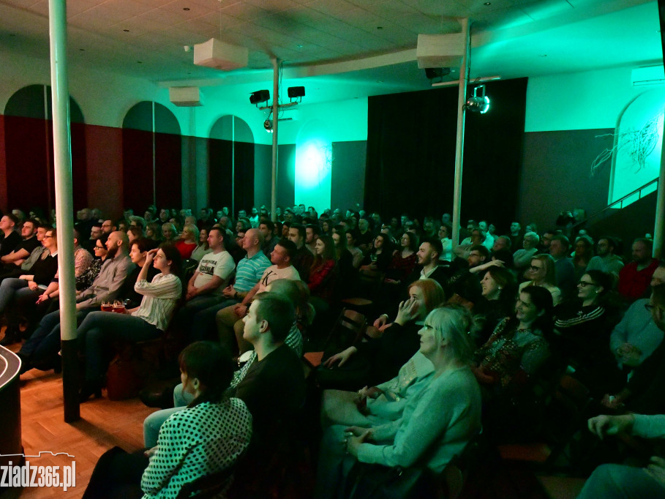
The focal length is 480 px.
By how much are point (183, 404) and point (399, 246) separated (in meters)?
4.61

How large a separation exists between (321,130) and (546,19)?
8341 millimetres

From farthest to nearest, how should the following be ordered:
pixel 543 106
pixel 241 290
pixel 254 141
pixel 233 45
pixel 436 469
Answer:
pixel 254 141 → pixel 543 106 → pixel 233 45 → pixel 241 290 → pixel 436 469

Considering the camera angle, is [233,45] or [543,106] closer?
[233,45]

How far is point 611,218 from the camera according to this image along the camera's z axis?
9.07m

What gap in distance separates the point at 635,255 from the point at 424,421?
12.4 feet

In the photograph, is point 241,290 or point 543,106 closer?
point 241,290

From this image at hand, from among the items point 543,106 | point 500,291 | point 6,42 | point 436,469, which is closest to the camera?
point 436,469

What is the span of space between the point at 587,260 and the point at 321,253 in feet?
9.28

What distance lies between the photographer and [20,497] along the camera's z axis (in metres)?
2.25

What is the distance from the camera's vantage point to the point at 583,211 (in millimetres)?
10036

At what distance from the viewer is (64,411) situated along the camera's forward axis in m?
3.04

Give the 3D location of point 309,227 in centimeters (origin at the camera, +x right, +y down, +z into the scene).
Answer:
(-28, -27, 580)

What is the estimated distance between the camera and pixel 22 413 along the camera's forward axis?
310cm

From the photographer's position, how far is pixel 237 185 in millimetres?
14260

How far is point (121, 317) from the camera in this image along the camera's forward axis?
3.34 m

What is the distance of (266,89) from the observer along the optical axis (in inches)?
450

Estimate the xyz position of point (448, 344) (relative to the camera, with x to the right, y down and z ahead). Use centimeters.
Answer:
(43, 35, 177)

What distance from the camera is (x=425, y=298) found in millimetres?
2588

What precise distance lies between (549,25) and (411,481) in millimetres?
7191

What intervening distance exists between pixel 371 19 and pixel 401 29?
2.23ft

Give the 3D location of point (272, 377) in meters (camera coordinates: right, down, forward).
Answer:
(-0.24, 0.51, 1.89)

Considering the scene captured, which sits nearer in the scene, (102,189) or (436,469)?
(436,469)
